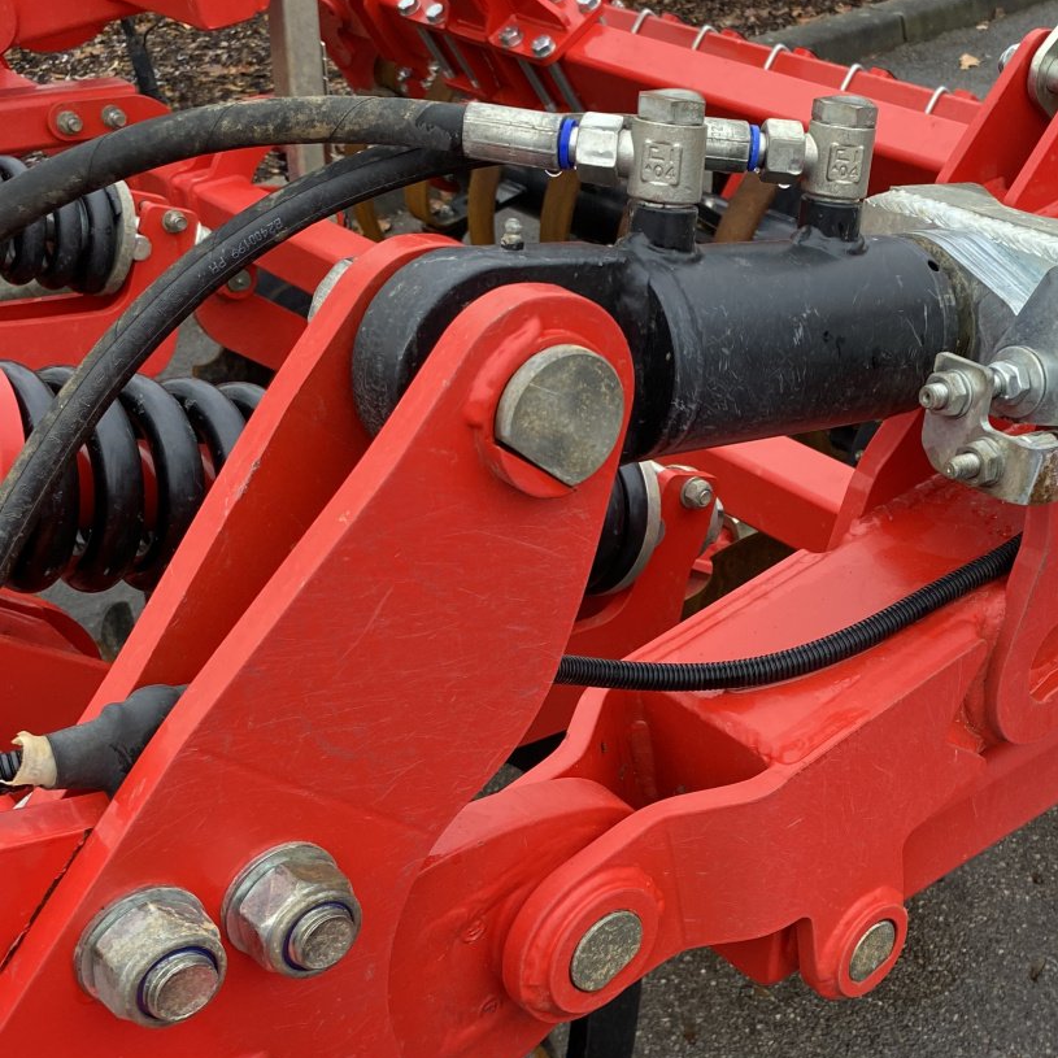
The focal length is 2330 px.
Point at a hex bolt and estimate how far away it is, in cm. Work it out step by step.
Pixel: (152, 957)
Endpoints: (75, 967), (223, 949)
Size in the image = sqrt((223 - 75)^2 + (967 - 949)^2) = 149 px
Physical size: about 6.0 cm
Depth = focal length * physical size / size in the image = 2330 * 6.0 / 149 = 93.8 cm
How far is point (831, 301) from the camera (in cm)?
104.7
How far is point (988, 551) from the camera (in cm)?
117.1
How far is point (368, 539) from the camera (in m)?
0.947
